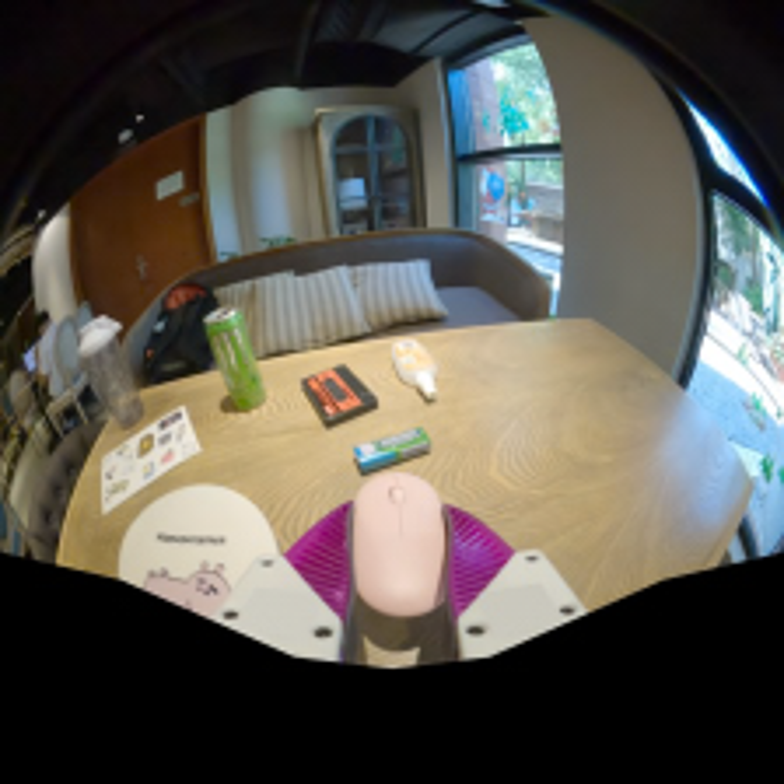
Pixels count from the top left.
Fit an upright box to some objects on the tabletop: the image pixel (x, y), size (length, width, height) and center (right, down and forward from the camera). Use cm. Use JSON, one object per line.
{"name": "toothpaste box", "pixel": [414, 442], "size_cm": [8.4, 2.8, 2.3], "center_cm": [0.1, 6.6, 33.3]}

